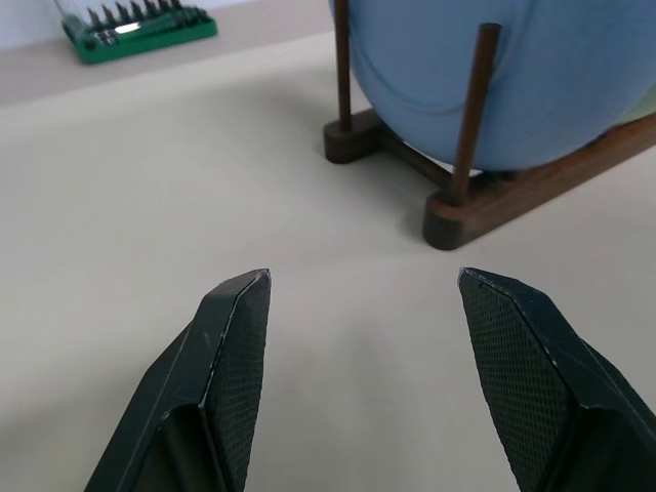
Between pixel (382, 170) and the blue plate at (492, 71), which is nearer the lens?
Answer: Pretty sure it's the blue plate at (492, 71).
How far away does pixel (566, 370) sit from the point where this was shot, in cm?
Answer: I'd estimate 6.2 centimetres.
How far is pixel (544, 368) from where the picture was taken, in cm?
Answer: It's about 6.5 centimetres away.
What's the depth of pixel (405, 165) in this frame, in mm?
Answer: Maybe 260 millimetres.
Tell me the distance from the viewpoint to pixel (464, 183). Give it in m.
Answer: Approximately 0.195 metres.
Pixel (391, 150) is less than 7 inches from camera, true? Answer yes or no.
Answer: No
